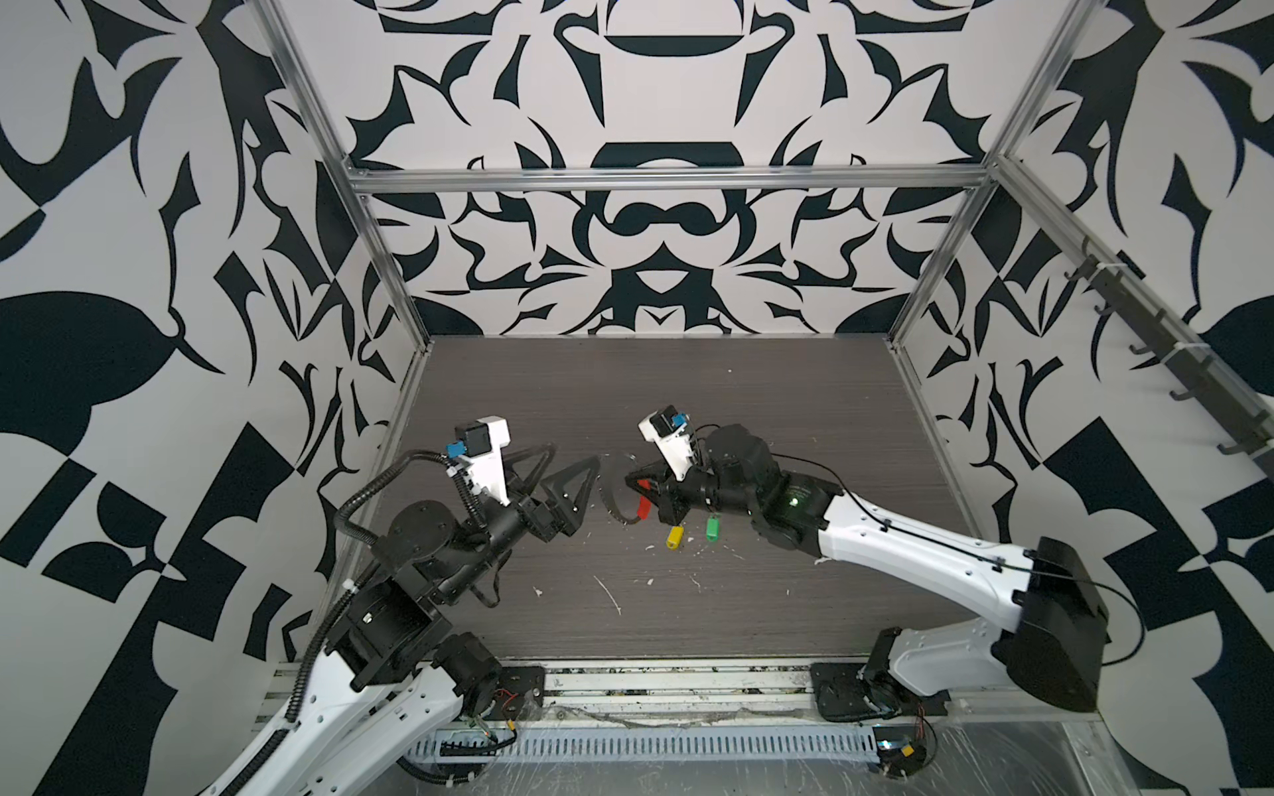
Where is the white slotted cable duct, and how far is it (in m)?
(833, 742), 0.716 m
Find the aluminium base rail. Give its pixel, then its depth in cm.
(583, 694), 76.3 cm
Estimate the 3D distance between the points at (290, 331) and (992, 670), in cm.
104.4
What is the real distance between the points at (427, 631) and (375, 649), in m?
0.044
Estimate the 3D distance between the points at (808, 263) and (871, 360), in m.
0.306
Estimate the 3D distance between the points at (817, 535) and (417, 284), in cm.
100.7
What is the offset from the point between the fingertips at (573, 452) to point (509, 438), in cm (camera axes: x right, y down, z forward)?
-5.8, -2.5, -7.9
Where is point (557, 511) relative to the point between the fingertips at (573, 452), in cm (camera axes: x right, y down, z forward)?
-0.5, 4.8, -9.3
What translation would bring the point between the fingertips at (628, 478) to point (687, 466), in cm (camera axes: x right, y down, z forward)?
7.9, -2.9, -7.2
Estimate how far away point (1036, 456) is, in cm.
84.8
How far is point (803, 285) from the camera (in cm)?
115.8
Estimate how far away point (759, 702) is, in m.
0.744
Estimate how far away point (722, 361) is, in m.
1.240
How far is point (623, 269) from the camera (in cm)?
112.9
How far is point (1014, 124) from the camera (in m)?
0.866
